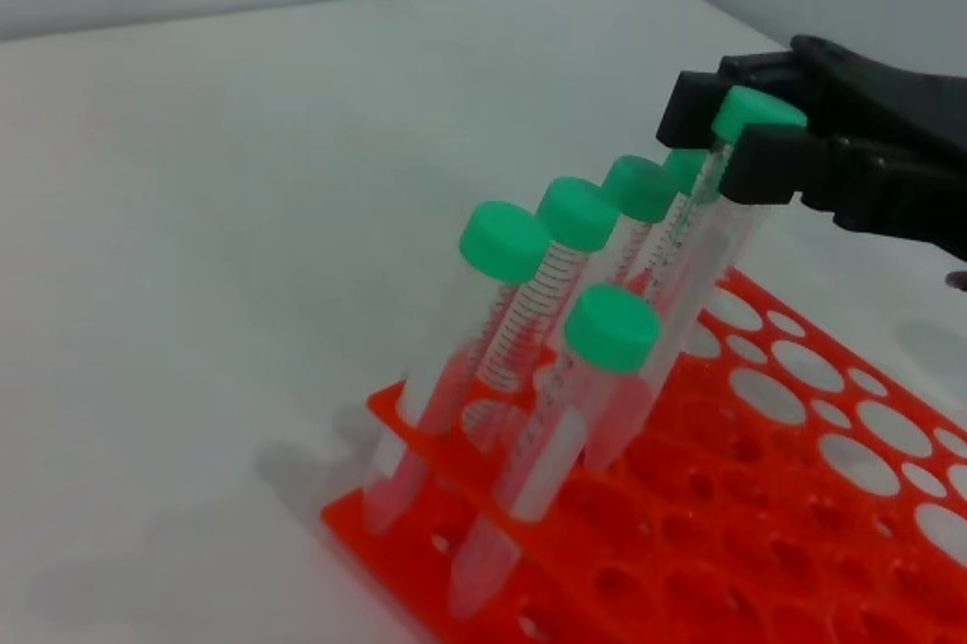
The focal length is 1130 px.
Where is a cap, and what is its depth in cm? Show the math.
Pixel: (610, 330)
Opposite edges: (575, 308), (649, 350)
Size in pixels = sqrt((649 - 575)^2 + (350 - 308)^2) = 85 px
True size ≈ 2.0 cm
Distance = focal length * true size / size in pixels = 1130 * 2.0 / 85 = 26.6 cm
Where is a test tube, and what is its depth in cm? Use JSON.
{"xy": [507, 241], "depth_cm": 27.1}
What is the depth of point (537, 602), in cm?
33.0
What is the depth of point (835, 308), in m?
0.579
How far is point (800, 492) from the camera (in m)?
0.362
